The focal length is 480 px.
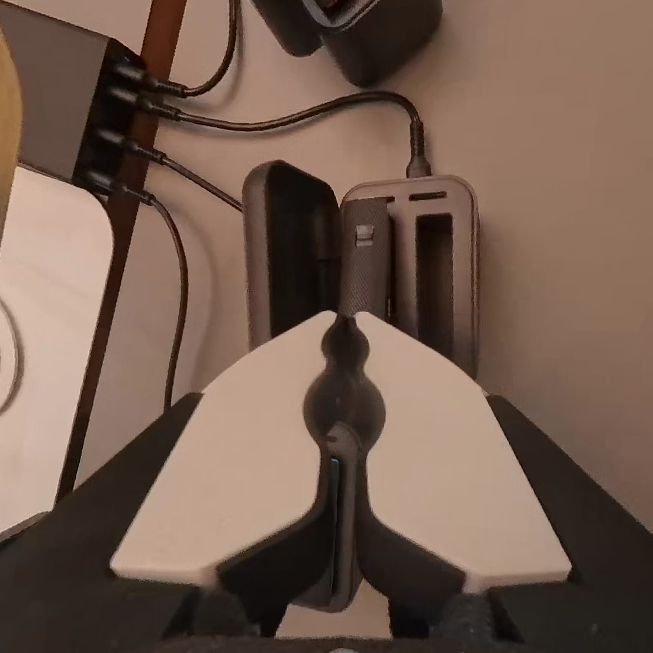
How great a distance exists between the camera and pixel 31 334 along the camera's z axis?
0.923 feet

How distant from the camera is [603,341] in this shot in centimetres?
18.8

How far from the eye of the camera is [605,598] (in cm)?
5.7

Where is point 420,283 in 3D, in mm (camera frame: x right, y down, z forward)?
(33, -14, 163)

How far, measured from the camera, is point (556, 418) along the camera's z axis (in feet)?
0.64

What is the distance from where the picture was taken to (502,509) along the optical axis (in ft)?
0.23

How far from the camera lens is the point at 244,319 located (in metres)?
0.24

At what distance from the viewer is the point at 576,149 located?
0.623 feet

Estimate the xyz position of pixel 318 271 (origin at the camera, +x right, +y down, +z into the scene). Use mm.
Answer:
(-2, -18, 167)

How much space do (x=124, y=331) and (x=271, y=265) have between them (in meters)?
0.16

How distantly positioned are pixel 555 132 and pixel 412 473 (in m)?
0.17

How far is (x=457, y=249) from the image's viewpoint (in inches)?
6.21

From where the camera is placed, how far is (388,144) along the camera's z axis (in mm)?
215

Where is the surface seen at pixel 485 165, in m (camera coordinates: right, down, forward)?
(0.068, -0.067, 0.202)
